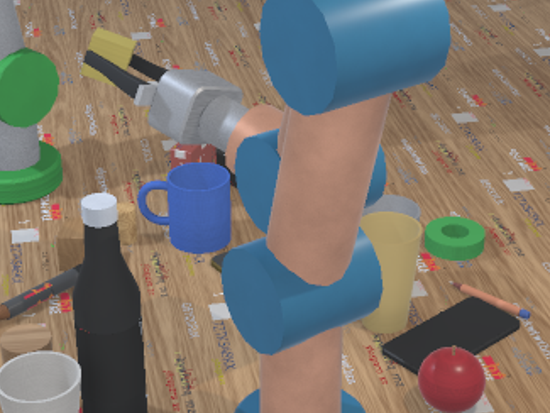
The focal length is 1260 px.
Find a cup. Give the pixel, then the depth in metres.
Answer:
[393,266], 1.251 metres

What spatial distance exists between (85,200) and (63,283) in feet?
1.01

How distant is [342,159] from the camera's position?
92.5 cm

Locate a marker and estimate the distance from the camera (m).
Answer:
(34, 295), 1.335 m

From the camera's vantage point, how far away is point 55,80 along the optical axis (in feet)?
4.98

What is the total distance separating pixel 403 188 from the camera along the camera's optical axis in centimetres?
157.5

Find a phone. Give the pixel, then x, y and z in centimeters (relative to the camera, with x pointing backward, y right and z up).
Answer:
(449, 329), at (-129.2, 17.8, -12.5)

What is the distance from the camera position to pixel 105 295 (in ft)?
3.56

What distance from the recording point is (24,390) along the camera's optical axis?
1127 mm

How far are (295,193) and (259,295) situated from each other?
0.341 ft

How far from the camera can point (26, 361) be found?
3.674 feet

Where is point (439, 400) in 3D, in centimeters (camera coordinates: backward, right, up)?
(-116.0, 15.0, -17.8)

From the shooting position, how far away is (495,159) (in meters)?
1.64

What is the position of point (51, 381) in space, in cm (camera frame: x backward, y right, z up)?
(-113.2, -20.1, -15.7)

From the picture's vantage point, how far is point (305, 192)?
0.95 m
